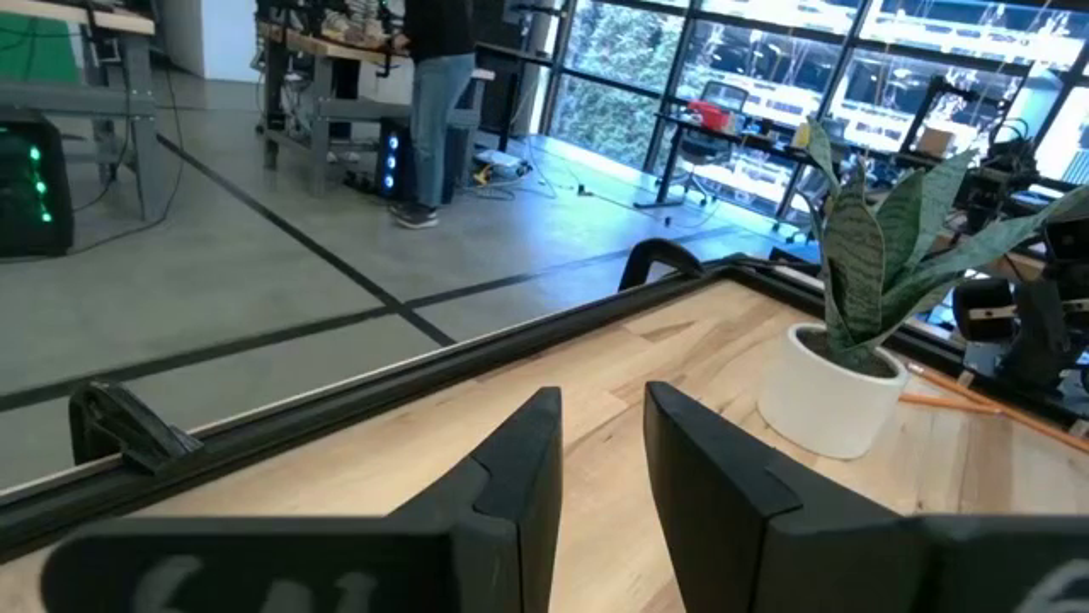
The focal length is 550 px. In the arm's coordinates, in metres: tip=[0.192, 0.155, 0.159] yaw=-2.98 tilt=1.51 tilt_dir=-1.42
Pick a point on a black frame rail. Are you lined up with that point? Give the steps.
Black frame rail: pixel (426, 368)
Spot straight below the gripper: below the picture
Offset right in the picture ≈ -0.069 m
Offset up in the picture ≈ 0.265 m
Picture right, in the arm's axes = (cos(yaw), sin(yaw)) = (cos(-2.98), sin(-2.98)) = (-0.987, -0.161)
Picture up, in the arm's axes = (-sin(yaw), cos(yaw)) = (0.161, -0.987)
Move = offset right × picture right + offset up × picture up = -0.069 × (-0.987, -0.161) + 0.265 × (0.161, -0.987) = (0.111, -0.250) m
Goal = tip + move = (0.192, 0.155) + (0.111, -0.250) = (0.303, -0.095) m
Length of the move = √(0.111² + (-0.250)²) = 0.274 m
Lined up (within 0.02 m)? 0.274 ≥ 0.02, so no
